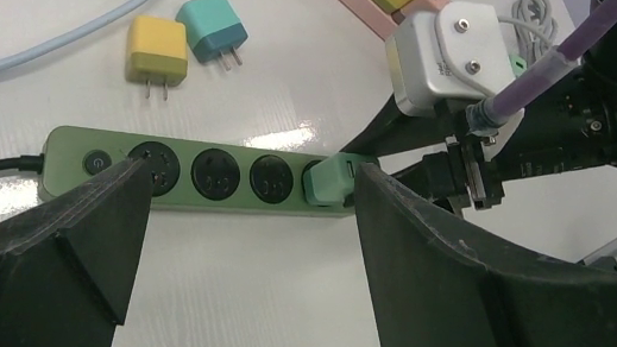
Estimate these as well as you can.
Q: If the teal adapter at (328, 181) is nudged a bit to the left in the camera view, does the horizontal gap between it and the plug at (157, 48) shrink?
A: Yes
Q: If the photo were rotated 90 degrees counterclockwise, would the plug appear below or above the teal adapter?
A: Below
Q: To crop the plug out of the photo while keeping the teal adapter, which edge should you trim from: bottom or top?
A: Top
